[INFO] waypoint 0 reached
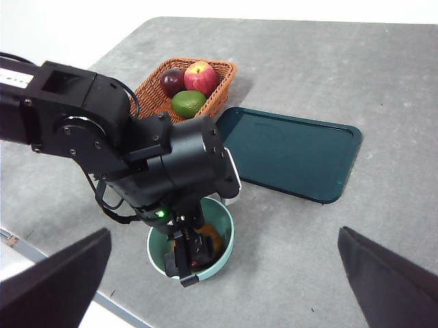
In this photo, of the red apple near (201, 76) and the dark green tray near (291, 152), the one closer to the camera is the dark green tray.
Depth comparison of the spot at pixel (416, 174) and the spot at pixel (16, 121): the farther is the spot at pixel (416, 174).
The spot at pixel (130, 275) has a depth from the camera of 45 cm.
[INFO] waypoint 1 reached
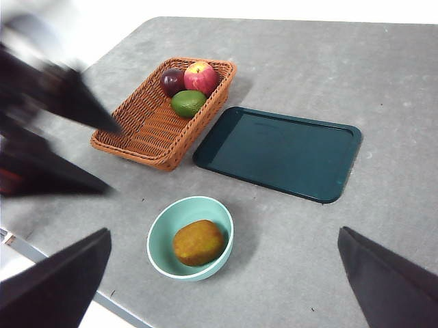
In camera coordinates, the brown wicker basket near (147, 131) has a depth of 65 cm.
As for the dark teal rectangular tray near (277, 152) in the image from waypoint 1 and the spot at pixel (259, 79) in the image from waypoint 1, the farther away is the spot at pixel (259, 79) in the image from waypoint 1.
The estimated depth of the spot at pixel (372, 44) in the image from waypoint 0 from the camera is 68 cm.
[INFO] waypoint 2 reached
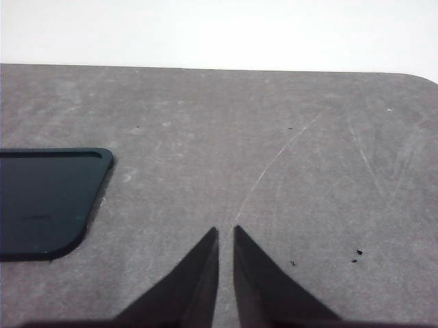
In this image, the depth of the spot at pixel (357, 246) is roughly 28 cm.
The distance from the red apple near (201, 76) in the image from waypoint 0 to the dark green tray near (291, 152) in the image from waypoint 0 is 24 cm.
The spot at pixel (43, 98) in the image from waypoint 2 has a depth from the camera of 51 cm.
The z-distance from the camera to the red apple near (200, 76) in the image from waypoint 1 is 62 cm.
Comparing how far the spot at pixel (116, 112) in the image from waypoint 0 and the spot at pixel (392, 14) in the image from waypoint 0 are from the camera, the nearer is the spot at pixel (116, 112) in the image from waypoint 0.
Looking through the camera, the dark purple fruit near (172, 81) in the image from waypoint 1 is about 65 cm away.
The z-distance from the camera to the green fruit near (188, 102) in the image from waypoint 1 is 60 cm.
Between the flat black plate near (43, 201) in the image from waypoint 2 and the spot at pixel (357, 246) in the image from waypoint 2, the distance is 30 cm.
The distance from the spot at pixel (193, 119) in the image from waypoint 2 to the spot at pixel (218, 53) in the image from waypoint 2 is 26 cm.
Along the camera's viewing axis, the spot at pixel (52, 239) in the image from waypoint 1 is 53 cm out.
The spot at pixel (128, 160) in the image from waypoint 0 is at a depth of 27 cm.
